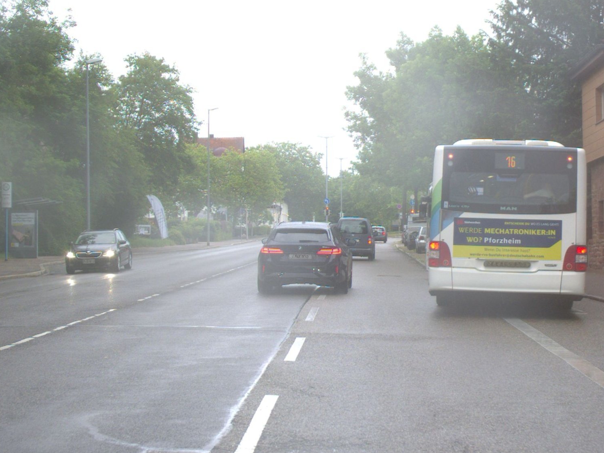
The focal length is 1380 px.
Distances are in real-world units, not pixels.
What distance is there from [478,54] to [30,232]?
27.9 metres

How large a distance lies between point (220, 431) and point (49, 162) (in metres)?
62.6

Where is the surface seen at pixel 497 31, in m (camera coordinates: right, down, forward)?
(6.57, -6.52, 46.53)

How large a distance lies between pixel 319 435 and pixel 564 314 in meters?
12.2

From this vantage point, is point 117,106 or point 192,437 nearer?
point 192,437

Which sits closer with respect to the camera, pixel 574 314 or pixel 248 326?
pixel 248 326

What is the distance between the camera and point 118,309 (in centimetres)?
2295

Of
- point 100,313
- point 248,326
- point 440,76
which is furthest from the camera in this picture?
point 440,76

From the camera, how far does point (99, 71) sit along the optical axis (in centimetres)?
7901

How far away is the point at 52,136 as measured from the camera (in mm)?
76627

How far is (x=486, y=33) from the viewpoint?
172 ft

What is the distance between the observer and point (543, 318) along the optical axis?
2182 centimetres

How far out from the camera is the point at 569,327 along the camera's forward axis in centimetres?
2011

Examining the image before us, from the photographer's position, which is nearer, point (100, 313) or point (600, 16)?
point (100, 313)

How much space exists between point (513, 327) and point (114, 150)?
60.7 m

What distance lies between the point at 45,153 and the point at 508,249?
174 ft

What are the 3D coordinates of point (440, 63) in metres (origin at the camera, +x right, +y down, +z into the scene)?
(5.15, -5.98, 51.13)

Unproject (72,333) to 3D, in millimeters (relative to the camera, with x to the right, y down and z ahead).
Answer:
(-2969, 1374, 17960)

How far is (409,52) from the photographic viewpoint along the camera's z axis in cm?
6329

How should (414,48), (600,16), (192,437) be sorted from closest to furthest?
(192,437)
(600,16)
(414,48)

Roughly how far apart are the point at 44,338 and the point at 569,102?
31.2m

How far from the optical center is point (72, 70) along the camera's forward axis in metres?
75.9

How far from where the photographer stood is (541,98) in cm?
4573
